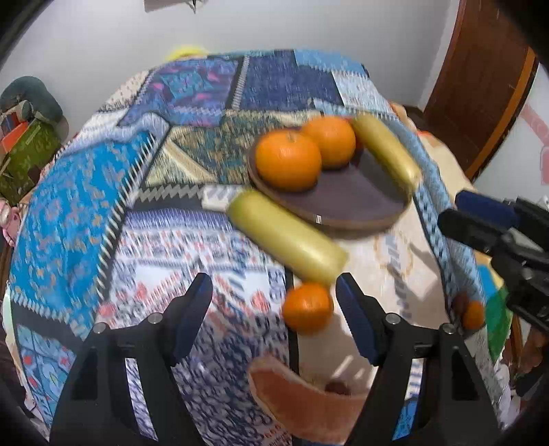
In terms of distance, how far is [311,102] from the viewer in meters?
0.326

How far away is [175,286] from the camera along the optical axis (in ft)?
0.502

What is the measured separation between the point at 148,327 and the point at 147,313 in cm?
10.0

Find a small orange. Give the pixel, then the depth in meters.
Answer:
[307, 307], 0.131 meters

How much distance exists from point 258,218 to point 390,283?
130 millimetres

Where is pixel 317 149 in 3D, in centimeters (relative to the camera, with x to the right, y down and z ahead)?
(4.1, -6.9, 19.1)

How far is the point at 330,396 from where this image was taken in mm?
93

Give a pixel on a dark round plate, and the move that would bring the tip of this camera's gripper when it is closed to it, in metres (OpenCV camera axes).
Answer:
(347,206), offset (0.071, -0.049, 0.069)

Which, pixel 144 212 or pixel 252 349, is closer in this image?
pixel 252 349

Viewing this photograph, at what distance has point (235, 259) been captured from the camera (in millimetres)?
169

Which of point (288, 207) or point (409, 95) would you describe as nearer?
point (288, 207)

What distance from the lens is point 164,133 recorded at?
25.1 cm

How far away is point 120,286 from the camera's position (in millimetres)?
145

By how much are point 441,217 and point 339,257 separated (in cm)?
7.8

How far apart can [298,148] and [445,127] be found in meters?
2.075

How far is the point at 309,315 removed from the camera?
0.129 metres

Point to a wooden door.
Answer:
(480, 79)

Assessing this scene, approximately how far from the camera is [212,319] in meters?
0.142

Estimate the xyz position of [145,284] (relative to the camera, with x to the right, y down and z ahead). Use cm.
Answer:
(-11.1, 5.5, 15.1)

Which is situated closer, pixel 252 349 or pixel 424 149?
pixel 252 349
